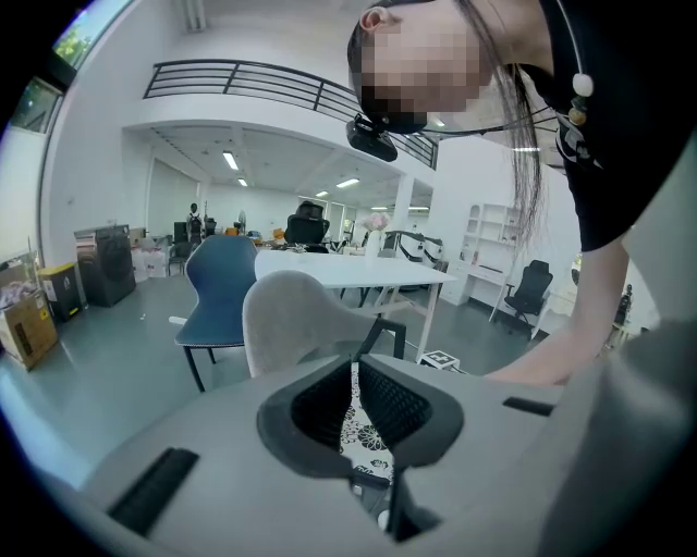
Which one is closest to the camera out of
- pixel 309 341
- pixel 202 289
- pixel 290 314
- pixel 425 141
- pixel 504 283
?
pixel 290 314

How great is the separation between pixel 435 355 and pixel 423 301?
7.991ft

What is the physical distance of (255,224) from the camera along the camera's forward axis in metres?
5.302

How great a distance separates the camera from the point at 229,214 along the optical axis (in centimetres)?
479.9

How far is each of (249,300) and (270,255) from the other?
564 mm

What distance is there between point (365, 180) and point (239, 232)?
3668mm

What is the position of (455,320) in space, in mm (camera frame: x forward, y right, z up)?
(1979, 1424, -605)

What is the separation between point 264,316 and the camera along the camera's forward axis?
330 mm

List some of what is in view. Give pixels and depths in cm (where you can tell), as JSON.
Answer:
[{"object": "cardboard box", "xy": [27, 326]}, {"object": "blue chair", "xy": [218, 294], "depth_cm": 81.0}, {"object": "long white bench", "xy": [349, 270]}]

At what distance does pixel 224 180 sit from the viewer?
429.7 centimetres

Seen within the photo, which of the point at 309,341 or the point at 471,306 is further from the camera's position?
the point at 471,306

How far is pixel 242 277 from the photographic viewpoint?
0.867 meters

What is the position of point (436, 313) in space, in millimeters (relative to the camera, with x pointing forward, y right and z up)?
(2112, 1185, -528)

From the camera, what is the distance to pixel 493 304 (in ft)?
7.792

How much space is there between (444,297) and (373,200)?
4.010 meters

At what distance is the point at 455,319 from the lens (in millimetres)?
2010

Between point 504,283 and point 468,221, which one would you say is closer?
point 504,283

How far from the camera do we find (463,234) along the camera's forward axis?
2708 mm
